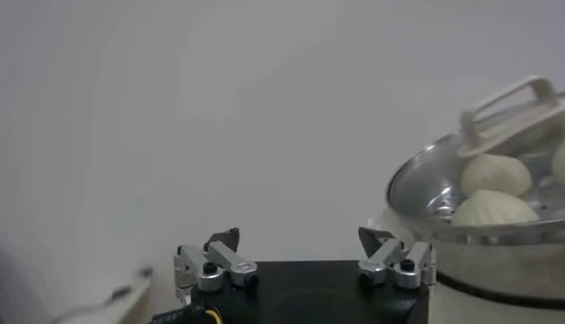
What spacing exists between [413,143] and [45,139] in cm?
75.9

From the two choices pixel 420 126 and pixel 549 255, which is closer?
pixel 549 255

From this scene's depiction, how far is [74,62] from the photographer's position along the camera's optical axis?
59.1cm

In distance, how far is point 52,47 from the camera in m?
0.586

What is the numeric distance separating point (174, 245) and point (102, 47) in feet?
1.402

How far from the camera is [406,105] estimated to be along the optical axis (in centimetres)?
58.0

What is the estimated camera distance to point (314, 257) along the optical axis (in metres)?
0.629

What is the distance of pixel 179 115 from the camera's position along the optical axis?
600 mm

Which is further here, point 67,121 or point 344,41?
point 67,121

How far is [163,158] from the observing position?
2.014 ft

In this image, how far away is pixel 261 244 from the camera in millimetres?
630

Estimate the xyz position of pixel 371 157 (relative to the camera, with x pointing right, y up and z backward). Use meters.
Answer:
(0.180, 0.009, -0.597)

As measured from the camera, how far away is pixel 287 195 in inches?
24.16

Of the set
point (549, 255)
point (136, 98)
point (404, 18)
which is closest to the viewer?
point (549, 255)

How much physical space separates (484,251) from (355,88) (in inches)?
16.08

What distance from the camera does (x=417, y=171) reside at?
413 mm

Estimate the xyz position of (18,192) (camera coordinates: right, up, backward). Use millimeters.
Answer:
(-570, -66, -638)

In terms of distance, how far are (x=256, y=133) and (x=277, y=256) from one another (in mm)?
265

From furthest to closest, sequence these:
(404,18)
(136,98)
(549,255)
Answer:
(136,98), (404,18), (549,255)

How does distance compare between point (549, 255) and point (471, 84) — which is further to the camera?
point (471, 84)

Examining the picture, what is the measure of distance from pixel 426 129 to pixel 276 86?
12.20 inches

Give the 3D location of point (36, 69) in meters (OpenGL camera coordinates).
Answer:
(-0.496, 0.186, -0.596)

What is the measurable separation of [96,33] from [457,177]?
2.257 ft
